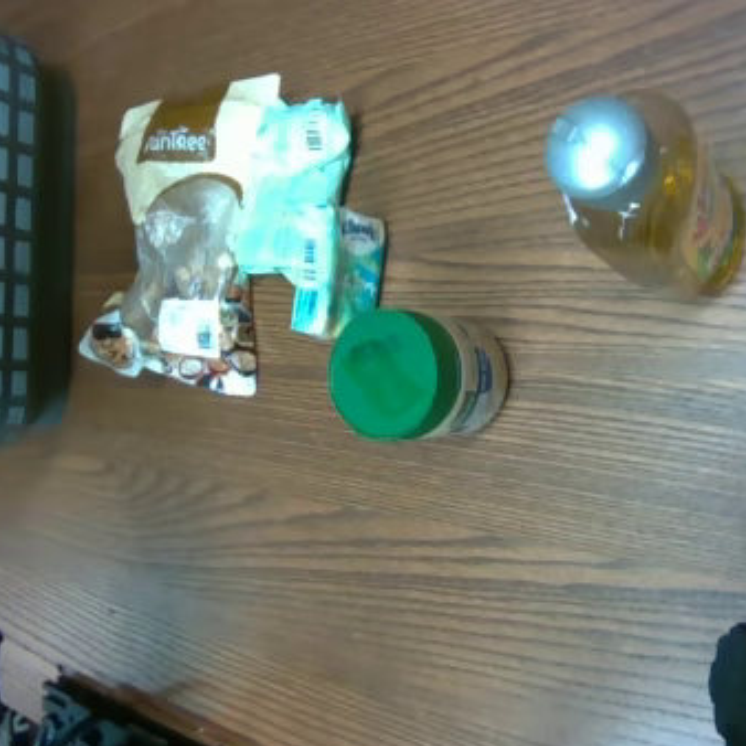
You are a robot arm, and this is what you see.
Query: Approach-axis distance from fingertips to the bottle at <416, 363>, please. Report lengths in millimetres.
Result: Around 247 millimetres.
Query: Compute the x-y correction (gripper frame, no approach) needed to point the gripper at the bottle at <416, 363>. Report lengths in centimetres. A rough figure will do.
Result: Right by 2 centimetres, down by 6 centimetres.
